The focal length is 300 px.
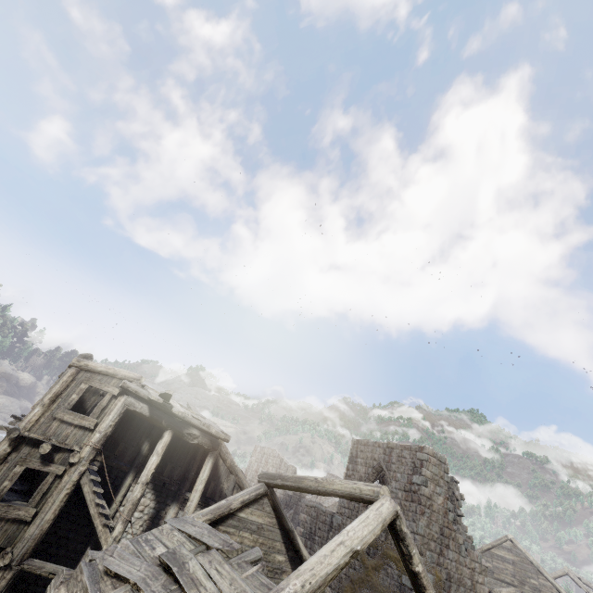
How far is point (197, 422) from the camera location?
12.8m

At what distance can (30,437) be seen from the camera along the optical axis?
380 inches

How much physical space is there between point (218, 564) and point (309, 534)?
63.8 feet

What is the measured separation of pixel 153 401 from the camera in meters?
12.1

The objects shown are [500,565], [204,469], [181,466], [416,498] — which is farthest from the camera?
[500,565]

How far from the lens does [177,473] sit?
1395 cm

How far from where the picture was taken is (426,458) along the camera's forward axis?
1612 cm

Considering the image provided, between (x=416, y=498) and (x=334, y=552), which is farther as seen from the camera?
(x=416, y=498)

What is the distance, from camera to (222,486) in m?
15.0

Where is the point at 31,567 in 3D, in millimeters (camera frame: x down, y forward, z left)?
(8134, 8898, 7967)

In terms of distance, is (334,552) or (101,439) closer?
(334,552)

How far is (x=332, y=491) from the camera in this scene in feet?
25.9

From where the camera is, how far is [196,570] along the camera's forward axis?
5.43 metres

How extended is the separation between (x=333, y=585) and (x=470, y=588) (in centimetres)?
698

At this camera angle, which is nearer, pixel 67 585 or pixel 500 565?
pixel 67 585

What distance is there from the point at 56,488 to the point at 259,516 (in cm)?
678

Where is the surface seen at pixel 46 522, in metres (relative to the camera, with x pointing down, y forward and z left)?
(7.12, 9.36, 7.88)

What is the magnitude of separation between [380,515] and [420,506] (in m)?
11.5

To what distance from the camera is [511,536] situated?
2300cm

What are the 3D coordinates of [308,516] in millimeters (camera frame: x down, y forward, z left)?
(16305, 21969, -858)

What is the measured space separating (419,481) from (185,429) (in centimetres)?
1232

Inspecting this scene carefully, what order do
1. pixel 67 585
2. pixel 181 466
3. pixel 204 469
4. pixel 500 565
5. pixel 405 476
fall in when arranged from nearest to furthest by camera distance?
pixel 67 585 → pixel 204 469 → pixel 181 466 → pixel 405 476 → pixel 500 565

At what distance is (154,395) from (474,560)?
61.3 feet
